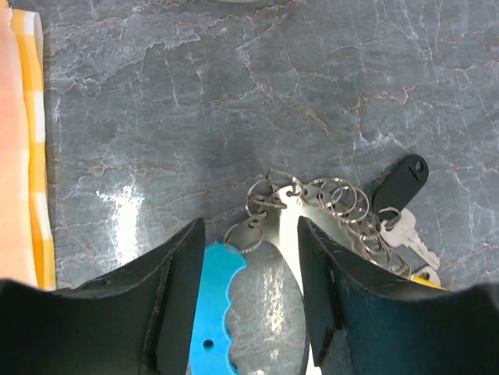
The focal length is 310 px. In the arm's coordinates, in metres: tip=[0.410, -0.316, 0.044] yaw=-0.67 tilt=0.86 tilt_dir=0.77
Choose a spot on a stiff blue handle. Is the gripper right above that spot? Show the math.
Stiff blue handle: pixel (210, 343)
Where the gripper would land: (243, 219)
Error right in the image: about -0.020 m
Error up in the image: about -0.073 m
Image right, in the arm's axes = (cos(yaw), sin(yaw)) = (cos(-0.67), sin(-0.67)) = (0.784, -0.621)
Image up, in the arm's axes = (-sin(yaw), cos(yaw)) = (0.621, 0.784)
Move = error right * image right + error up * image up = -0.020 * (0.784, -0.621) + (-0.073) * (0.621, 0.784) = (-0.061, -0.045) m
New position = tip + move = (0.410, -0.316) + (-0.061, -0.045) = (0.349, -0.361) m
Distance to move = sqrt((-0.061)^2 + (-0.045)^2) = 0.076 m
Lined up (within 0.02 m)? 0.076 >= 0.02, so no
